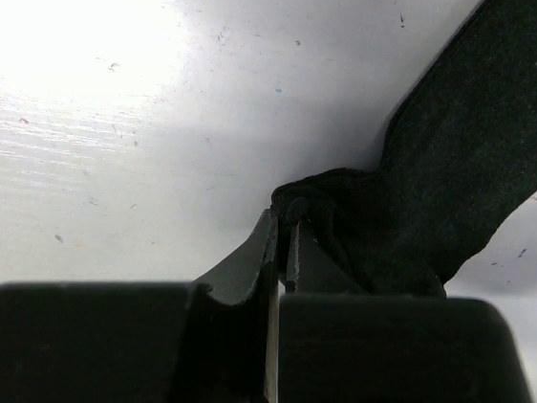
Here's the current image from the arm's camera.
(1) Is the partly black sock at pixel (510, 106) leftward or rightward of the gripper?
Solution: Right
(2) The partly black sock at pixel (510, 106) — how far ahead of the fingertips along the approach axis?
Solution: Approx. 3.0cm
